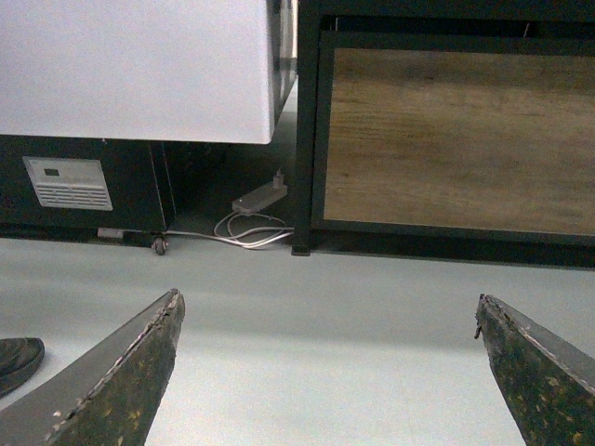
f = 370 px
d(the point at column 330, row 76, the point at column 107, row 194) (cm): 62.8
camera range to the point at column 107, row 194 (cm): 94.7
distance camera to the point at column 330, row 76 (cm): 77.0
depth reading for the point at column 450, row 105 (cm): 79.5
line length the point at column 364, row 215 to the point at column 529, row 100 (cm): 43.5
